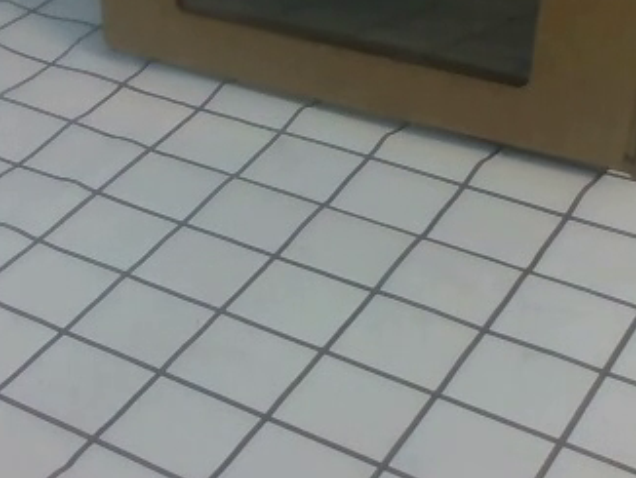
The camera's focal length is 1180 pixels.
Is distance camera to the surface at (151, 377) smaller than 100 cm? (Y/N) Y
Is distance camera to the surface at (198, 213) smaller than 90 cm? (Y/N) Y
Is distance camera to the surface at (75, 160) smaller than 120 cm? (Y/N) Y
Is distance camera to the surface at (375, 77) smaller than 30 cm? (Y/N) N
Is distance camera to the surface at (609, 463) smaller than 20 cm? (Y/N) N
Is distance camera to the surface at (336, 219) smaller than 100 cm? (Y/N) Y
